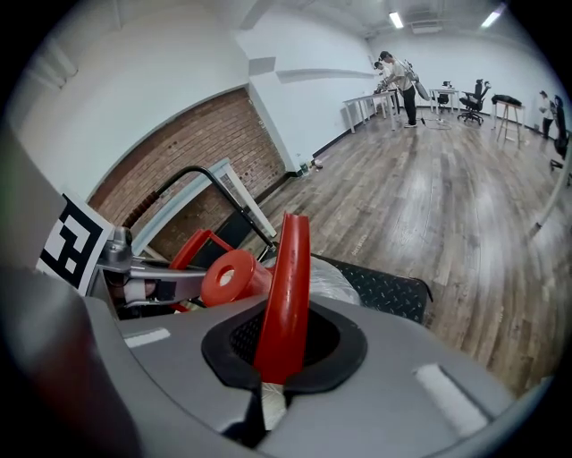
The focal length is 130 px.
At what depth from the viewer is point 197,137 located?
109.5 cm

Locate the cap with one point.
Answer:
(235, 275)

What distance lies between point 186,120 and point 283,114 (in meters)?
1.124

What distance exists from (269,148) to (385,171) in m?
1.430

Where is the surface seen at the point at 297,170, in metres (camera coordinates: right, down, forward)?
(0.120, -0.767, 1.778)

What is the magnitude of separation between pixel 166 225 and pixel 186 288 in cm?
158.5

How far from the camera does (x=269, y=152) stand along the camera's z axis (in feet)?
5.444

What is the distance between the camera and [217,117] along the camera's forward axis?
1.139 meters

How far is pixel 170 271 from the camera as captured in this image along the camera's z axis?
0.106 meters

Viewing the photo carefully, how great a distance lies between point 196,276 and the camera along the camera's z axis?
0.124 meters

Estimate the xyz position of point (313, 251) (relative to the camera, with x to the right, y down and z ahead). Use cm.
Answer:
(16.8, 17.7, 89.3)

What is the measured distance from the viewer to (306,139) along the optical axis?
1.945 m

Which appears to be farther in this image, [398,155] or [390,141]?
[390,141]

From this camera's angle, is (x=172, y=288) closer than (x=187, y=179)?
Yes

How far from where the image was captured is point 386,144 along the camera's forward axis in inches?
60.89

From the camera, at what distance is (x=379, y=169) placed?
121.0cm

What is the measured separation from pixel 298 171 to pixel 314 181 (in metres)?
0.349

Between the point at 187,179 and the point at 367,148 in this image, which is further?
the point at 367,148
